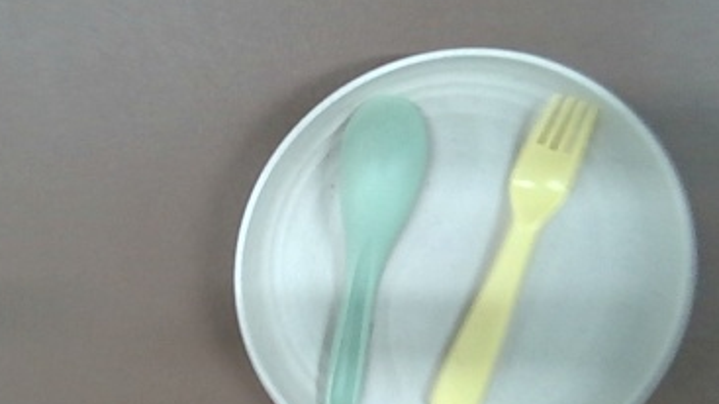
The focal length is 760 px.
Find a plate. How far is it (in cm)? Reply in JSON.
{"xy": [590, 346], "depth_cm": 36.0}
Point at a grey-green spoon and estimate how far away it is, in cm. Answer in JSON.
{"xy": [386, 130], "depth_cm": 32.7}
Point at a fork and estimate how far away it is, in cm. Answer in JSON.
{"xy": [547, 163], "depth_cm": 33.6}
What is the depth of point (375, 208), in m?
0.333
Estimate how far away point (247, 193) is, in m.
0.351
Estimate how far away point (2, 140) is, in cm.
34.6
